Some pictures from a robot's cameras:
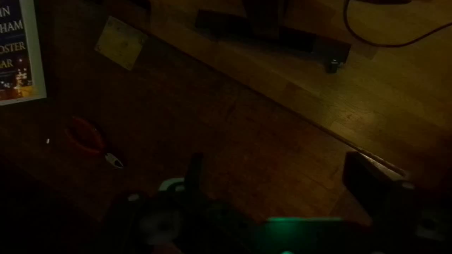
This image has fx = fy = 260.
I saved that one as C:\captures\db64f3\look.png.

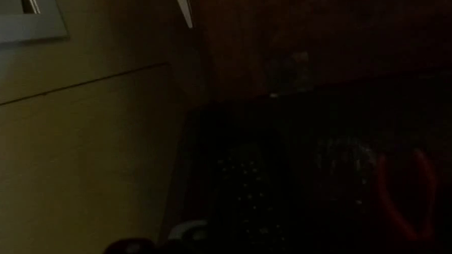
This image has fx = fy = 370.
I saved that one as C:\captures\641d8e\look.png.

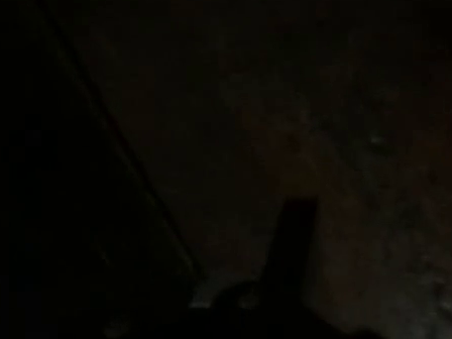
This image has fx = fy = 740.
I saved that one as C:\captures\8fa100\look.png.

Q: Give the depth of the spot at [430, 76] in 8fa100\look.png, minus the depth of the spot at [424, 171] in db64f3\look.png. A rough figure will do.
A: -0.19 meters.
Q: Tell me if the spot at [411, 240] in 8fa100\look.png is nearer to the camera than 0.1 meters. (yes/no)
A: No.
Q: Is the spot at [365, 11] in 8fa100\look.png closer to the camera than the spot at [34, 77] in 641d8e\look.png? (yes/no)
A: Yes.
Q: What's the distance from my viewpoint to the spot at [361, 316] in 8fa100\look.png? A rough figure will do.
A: About 0.22 meters.
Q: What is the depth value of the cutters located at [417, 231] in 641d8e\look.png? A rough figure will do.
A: About 0.31 meters.
